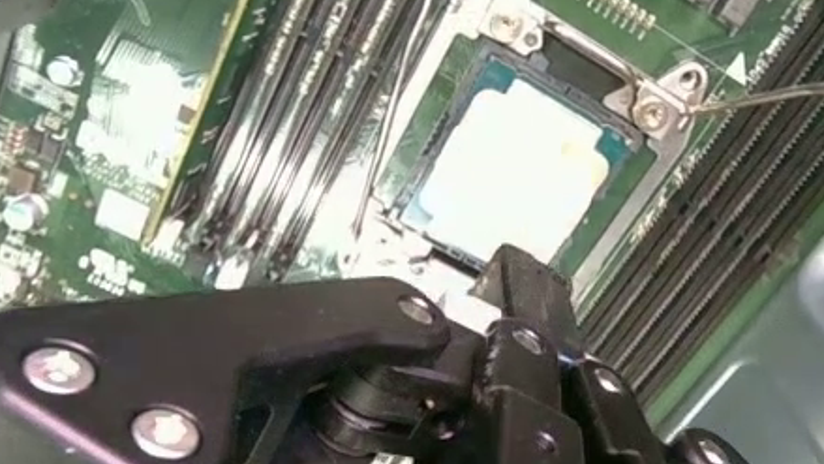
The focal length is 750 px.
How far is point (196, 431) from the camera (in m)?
0.071
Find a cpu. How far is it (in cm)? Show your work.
Location: (518, 175)
Edges: (469, 255), (559, 103)
Span in pixels = sqrt((559 - 469)**2 + (255 - 103)**2) = 177 px
Real span ~ 5.0 cm
Depth = focal length * real span / span in pixels = 750 * 5.0 / 177 = 21.2 cm
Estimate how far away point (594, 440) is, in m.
0.111
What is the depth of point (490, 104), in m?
0.200
